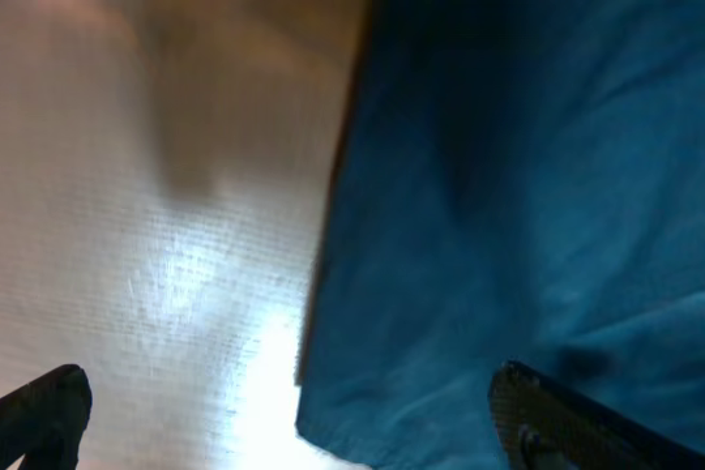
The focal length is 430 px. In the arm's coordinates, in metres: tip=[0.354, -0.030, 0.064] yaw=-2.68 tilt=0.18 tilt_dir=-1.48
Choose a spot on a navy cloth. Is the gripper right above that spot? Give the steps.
Navy cloth: at (516, 242)
Going straight down, the gripper lands at: (277, 266)
Offset right in the picture ~ 0.094 m
Offset up in the picture ~ 0.010 m
Picture right, in the arm's axes = (cos(yaw), sin(yaw)) = (cos(-2.68), sin(-2.68)) = (-0.895, -0.445)
Picture up, in the arm's axes = (-sin(yaw), cos(yaw)) = (0.445, -0.895)
Move = offset right * picture right + offset up * picture up = 0.094 * (-0.895, -0.445) + 0.010 * (0.445, -0.895) = (-0.080, -0.051) m
Target = tip + move = (0.354, -0.030) + (-0.080, -0.051) = (0.274, -0.081) m
Length of the move = sqrt((-0.080)**2 + (-0.051)**2) = 0.095 m
Lined up (within 0.02 m)? 0.095 >= 0.02, so no
